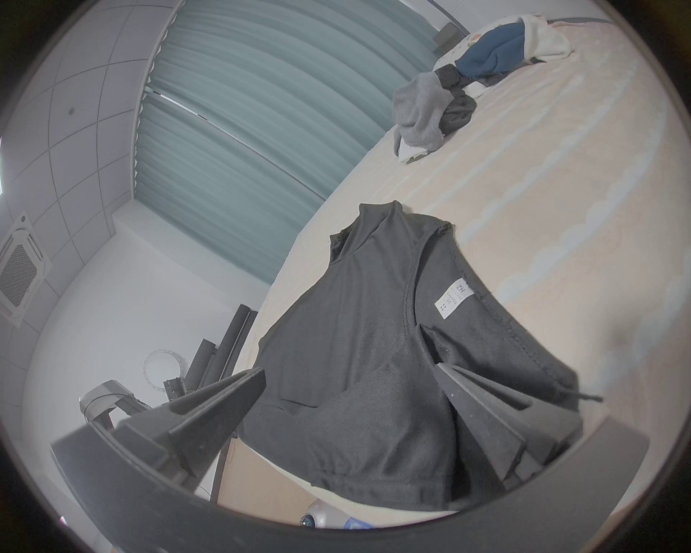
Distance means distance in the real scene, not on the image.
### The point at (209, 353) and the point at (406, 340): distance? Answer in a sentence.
The point at (209, 353) and the point at (406, 340) are 96.6 inches apart.

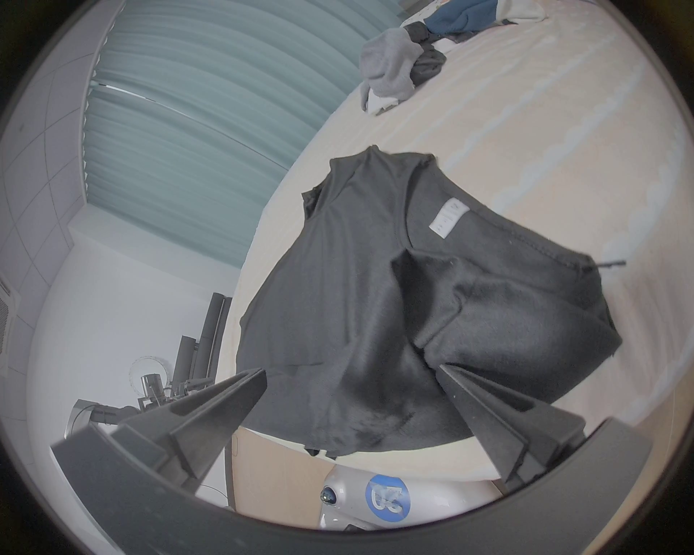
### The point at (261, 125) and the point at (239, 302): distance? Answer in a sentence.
The point at (261, 125) and the point at (239, 302) are 53.0 inches apart.

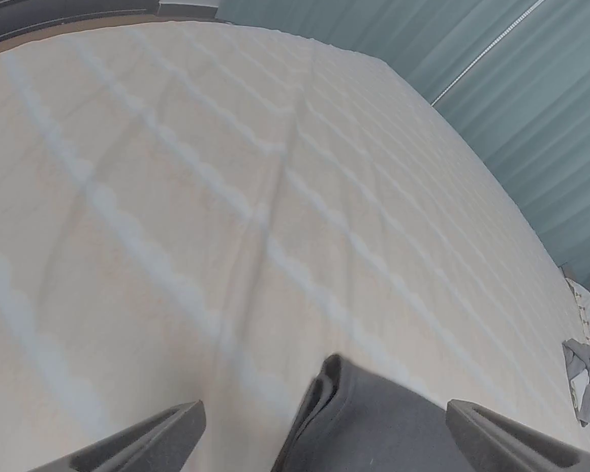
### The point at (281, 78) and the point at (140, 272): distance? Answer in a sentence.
The point at (281, 78) and the point at (140, 272) are 14.3 inches apart.

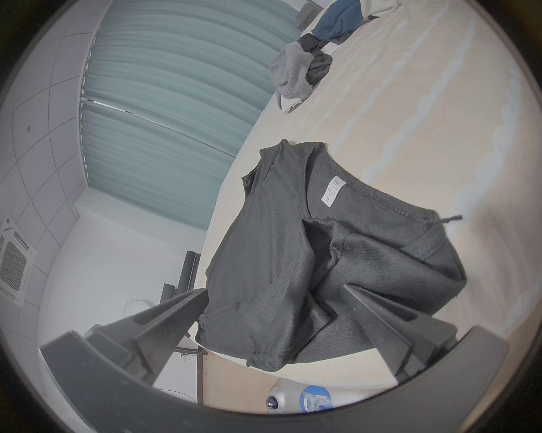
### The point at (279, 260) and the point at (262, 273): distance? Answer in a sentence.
The point at (279, 260) and the point at (262, 273) are 1.6 inches apart.

